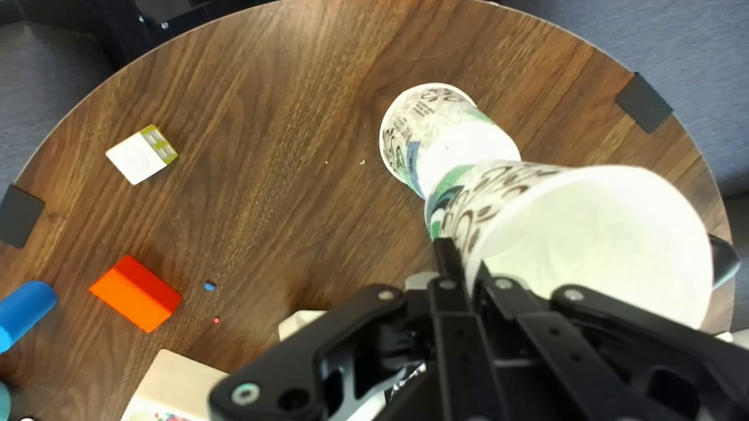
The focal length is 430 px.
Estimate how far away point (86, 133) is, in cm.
32.9
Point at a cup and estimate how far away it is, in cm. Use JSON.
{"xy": [430, 135], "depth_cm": 26.9}
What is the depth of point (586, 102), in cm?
35.5
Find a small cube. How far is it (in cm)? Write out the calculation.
Location: (144, 152)
Endpoints: (118, 169), (166, 140)
Apparent size = √((166 - 118)² + (169 - 140)²) = 56 px
Physical size ≈ 3.9 cm
Distance from the camera = focal length × physical size / apparent size = 430 × 3.9 / 56 = 29.9 cm
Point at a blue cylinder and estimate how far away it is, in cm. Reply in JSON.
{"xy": [27, 304], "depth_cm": 34.6}
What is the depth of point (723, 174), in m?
1.113
